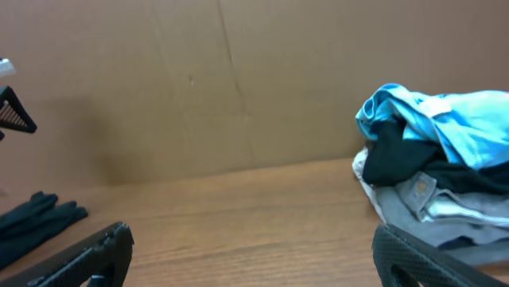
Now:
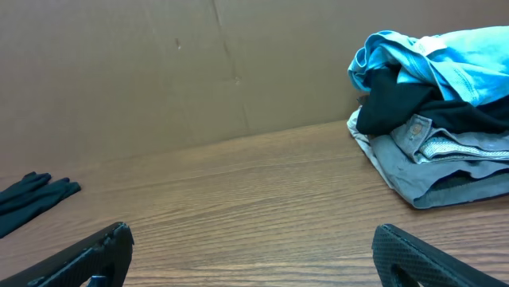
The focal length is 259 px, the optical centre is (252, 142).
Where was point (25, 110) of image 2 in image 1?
[38, 133]
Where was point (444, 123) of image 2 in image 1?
[448, 185]
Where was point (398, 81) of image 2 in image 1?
[404, 137]
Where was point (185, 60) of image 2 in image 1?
[197, 94]
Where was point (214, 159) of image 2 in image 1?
[220, 192]
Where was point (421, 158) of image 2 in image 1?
[425, 216]
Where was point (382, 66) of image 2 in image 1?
[389, 118]
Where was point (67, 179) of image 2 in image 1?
[74, 203]
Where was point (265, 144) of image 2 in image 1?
[271, 180]
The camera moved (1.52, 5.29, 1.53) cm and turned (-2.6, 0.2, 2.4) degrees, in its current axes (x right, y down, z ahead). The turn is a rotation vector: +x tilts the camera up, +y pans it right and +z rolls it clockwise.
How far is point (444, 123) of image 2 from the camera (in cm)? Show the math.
Match in image 1: (448, 185)
Lens distortion: small
Without the rotation = (448, 185) rotated by (2.6, -0.2, -2.4) degrees = (447, 165)
Disparity in y = 165 - 123 = 42 px
Pixels from centre = 165 - 142 = 23 px
Depth = (focal length * move down - pixels from centre * move ahead) / disparity = (259 * 5.29 - 23 * 1.53) / 42 = (1370.11 - 35.19) / 42 = 1334.92 / 42 = 31.8 cm
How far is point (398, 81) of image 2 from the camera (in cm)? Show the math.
Match in image 1: (404, 137)
Lens distortion: small
Without the rotation = (404, 137) rotated by (2.6, -0.2, -2.4) degrees = (403, 119)
Disparity in y = 119 - 81 = 38 px
Pixels from centre = 119 - 142 = -23 px
Depth = (focal length * move down - pixels from centre * move ahead) / disparity = (259 * 5.29 - (-23) * 1.53) / 38 = (1370.11 - (-35.19)) / 38 = 1405.3 / 38 = 37.0 cm
